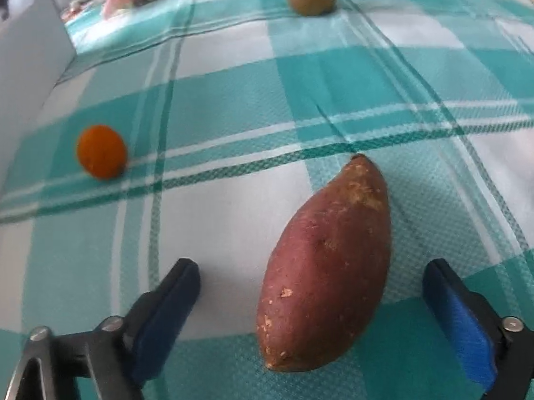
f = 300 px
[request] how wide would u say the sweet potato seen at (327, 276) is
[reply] 3.9 centimeters
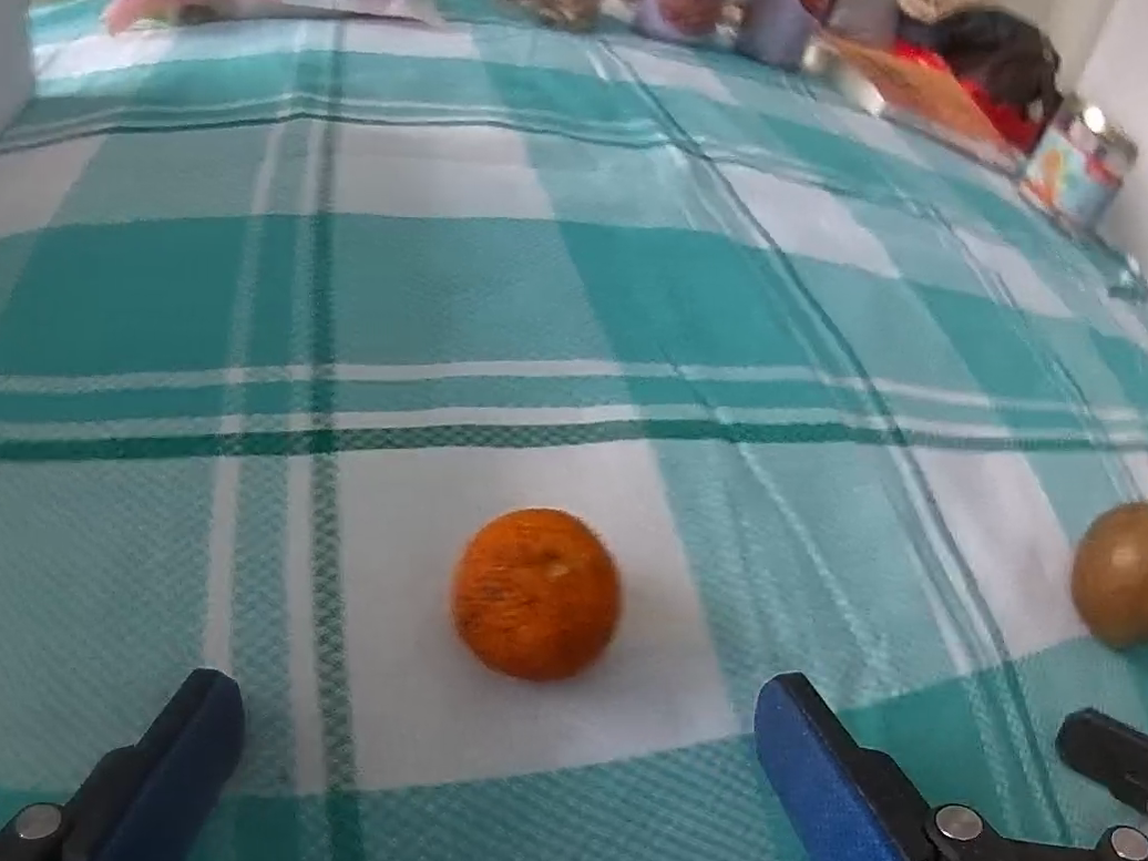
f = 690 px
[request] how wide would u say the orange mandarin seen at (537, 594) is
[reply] 3.1 centimeters
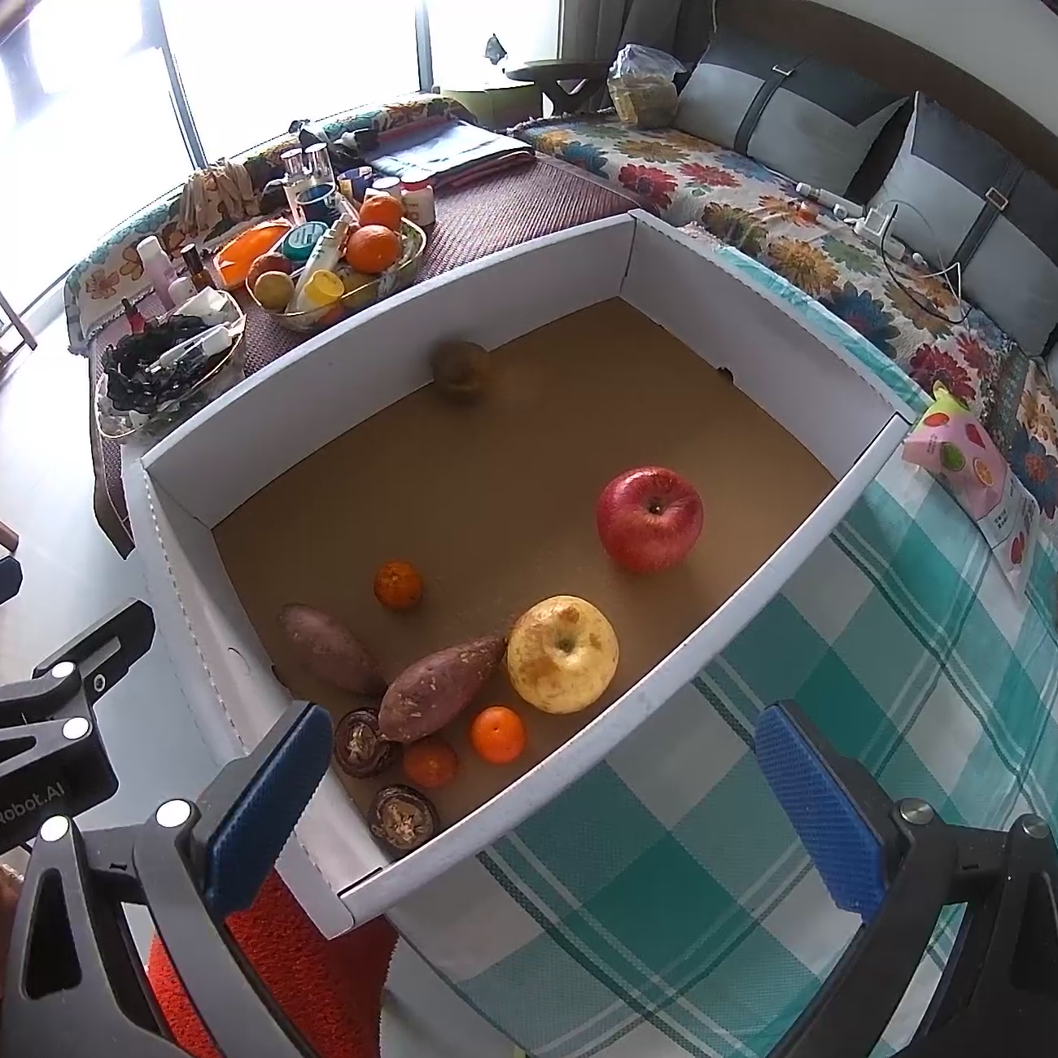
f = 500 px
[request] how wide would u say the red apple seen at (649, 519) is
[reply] 6.8 centimeters
